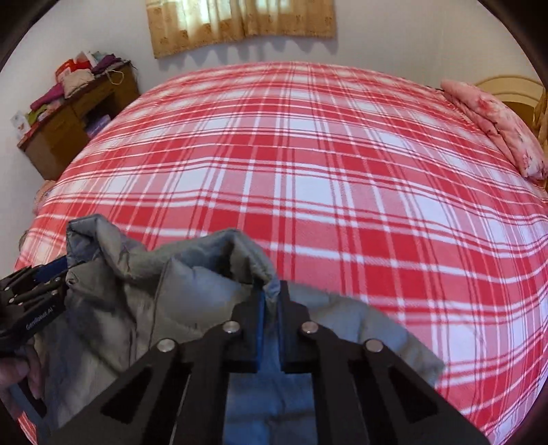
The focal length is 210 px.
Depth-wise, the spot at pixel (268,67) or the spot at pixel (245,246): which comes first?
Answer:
The spot at pixel (245,246)
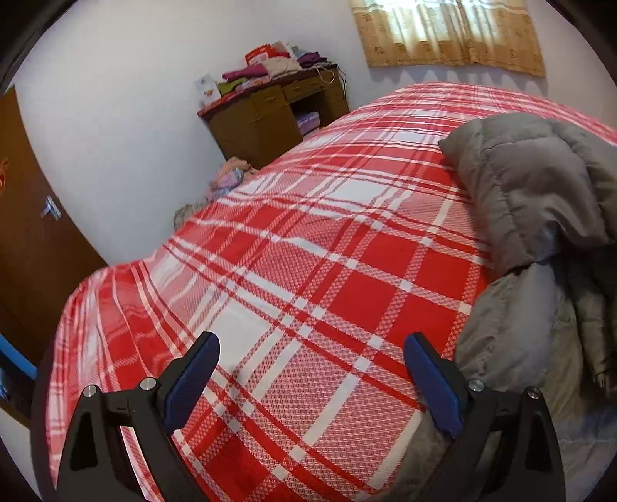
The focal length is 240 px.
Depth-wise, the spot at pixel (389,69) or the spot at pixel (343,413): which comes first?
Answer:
The spot at pixel (343,413)
